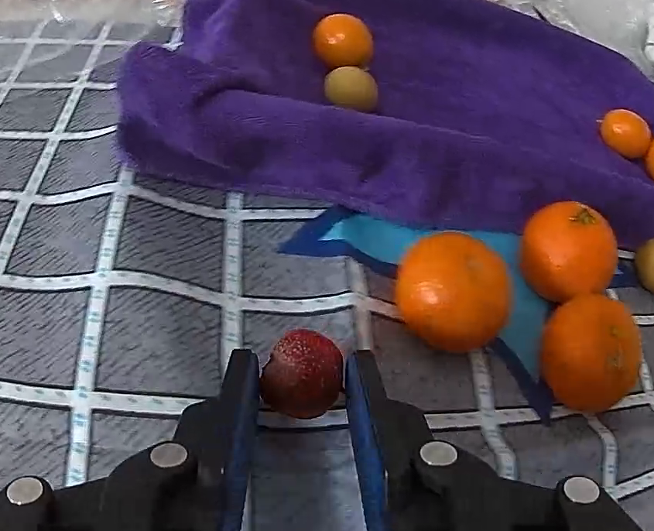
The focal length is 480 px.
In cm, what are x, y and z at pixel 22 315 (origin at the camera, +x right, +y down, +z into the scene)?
(-9.5, 1.7, 12.7)

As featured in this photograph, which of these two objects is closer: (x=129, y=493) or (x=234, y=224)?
(x=129, y=493)

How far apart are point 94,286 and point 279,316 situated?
0.196ft

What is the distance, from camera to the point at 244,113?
0.503ft

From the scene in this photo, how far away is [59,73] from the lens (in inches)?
8.01

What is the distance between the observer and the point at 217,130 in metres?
0.155

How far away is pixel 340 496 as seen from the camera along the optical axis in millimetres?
116

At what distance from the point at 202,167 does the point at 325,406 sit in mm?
98

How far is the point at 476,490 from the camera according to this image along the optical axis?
6.8cm

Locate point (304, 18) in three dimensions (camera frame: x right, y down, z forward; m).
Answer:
(-0.012, -0.148, 0.258)

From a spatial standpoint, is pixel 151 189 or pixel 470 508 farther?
pixel 151 189

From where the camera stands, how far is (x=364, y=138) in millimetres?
164

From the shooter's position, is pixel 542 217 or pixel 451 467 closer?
pixel 451 467

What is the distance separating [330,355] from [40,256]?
0.104 m

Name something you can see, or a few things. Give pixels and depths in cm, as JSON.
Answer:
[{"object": "red fruit", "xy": [303, 375], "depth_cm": 11.7}]

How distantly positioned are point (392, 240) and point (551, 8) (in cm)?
32.2

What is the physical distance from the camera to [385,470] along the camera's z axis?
75 mm

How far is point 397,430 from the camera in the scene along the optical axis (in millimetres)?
86
